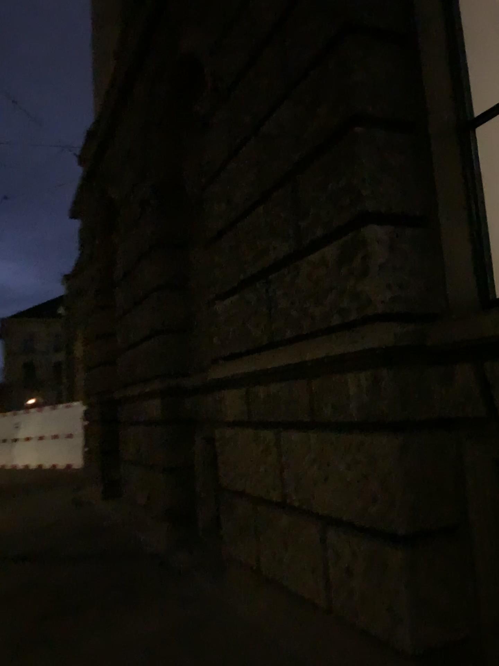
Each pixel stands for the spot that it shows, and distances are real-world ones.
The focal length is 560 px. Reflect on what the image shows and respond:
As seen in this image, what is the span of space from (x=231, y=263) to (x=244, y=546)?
6.89 feet

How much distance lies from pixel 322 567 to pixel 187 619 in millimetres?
1400

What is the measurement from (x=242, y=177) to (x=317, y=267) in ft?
4.11

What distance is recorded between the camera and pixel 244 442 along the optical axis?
4.04m

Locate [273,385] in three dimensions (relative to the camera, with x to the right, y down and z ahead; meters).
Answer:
(0.16, 0.38, 3.55)

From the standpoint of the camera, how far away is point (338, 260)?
3.00 m

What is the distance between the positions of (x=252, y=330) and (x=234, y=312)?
34cm

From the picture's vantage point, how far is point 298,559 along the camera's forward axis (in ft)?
10.9

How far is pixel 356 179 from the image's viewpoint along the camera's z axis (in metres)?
2.88

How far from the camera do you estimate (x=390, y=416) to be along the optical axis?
8.81ft

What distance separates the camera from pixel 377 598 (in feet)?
8.61

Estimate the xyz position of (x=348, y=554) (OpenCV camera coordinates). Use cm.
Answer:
(52, 118, 288)

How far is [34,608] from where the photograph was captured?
429cm

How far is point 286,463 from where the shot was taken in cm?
347

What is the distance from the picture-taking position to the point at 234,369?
411cm

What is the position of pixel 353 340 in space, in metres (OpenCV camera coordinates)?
(0.55, 0.08, 2.89)
